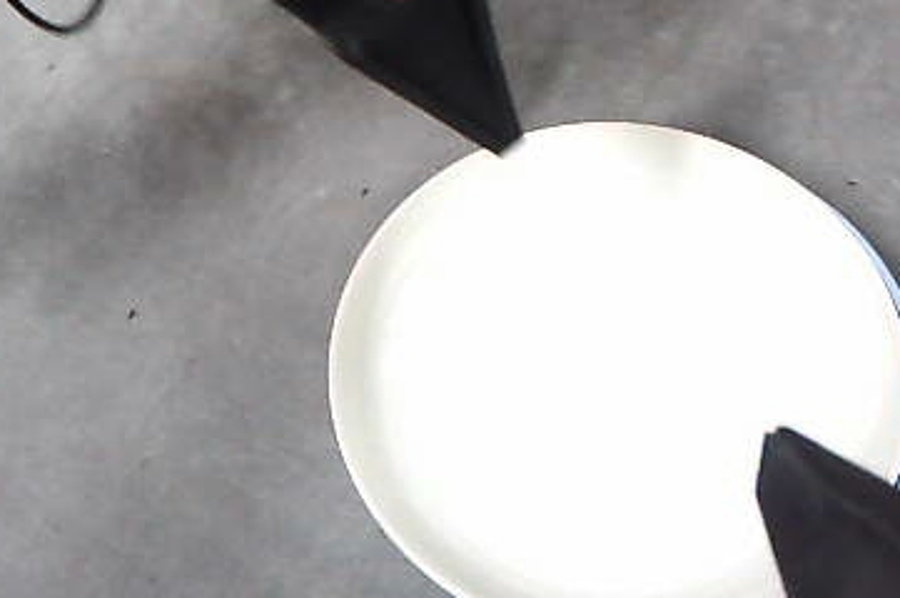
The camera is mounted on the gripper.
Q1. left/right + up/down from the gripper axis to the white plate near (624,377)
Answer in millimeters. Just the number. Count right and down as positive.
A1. 105, 146

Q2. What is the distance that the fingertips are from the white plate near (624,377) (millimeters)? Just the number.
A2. 322

